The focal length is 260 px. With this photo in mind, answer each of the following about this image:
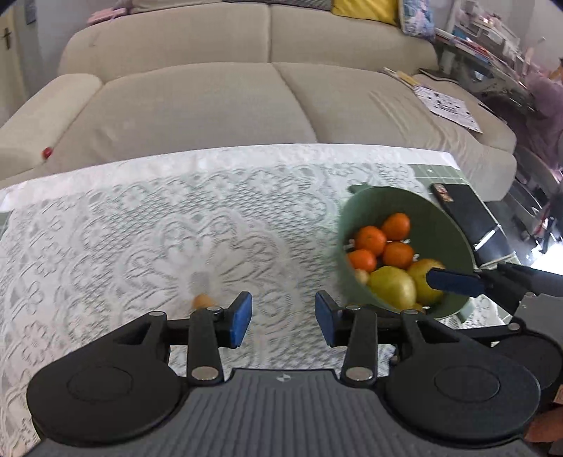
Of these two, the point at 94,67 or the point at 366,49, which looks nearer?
the point at 94,67

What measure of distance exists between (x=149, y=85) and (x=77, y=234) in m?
0.611

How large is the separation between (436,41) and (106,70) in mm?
1735

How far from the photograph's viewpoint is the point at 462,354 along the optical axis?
5.5 cm

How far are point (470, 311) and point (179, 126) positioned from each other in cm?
63.6

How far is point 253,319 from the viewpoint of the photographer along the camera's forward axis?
0.294 metres

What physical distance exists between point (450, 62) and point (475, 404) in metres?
1.789

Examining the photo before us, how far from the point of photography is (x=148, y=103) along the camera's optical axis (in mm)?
593

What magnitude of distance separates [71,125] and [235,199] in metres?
0.633

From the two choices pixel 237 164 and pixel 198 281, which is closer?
pixel 198 281

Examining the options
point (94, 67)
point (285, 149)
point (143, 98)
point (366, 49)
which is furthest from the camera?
point (366, 49)

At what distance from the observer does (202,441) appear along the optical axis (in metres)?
0.037

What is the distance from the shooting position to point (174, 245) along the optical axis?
341mm

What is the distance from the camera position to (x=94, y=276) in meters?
0.294

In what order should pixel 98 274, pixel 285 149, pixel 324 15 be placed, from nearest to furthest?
pixel 98 274 < pixel 285 149 < pixel 324 15

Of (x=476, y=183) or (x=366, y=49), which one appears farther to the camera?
(x=366, y=49)

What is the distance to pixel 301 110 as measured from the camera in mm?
662

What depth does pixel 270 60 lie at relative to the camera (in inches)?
37.42

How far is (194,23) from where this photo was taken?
2.536 ft

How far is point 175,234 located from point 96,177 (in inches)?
9.61

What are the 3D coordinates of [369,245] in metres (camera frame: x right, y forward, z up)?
(0.116, 0.334, -0.015)

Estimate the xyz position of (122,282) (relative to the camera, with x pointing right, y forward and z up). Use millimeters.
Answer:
(-211, 296, -63)

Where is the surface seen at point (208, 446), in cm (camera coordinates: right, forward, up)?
(-1.4, 3.6, -4.0)
